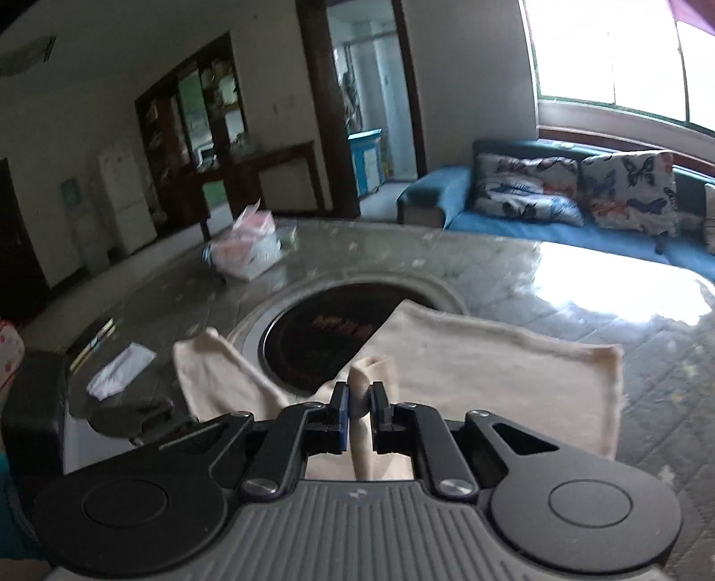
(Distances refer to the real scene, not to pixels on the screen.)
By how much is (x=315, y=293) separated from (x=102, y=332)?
445mm

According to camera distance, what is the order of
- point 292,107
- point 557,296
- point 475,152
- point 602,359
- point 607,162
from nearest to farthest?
point 602,359
point 557,296
point 607,162
point 475,152
point 292,107

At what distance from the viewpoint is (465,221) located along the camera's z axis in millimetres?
1565

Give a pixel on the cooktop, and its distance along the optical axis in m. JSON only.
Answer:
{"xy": [321, 338], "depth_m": 0.422}

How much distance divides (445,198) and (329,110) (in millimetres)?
1575

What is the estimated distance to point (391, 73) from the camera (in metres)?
3.676

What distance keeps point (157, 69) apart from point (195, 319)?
4.595 meters

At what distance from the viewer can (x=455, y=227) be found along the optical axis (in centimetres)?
151.5

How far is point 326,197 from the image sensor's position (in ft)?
9.079

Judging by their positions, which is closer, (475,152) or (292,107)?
(475,152)

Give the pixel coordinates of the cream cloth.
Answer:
(364,430)

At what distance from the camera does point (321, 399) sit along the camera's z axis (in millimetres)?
306

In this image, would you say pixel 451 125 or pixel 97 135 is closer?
pixel 451 125

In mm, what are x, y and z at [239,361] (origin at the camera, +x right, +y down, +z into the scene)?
(-147, 65, 392)

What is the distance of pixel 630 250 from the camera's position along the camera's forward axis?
3.783 feet

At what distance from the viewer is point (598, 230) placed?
1.349 metres

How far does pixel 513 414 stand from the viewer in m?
0.267

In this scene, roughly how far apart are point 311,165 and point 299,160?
0.117 metres

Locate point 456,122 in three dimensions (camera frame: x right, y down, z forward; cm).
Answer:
(65.6, -124.2, 188.1)
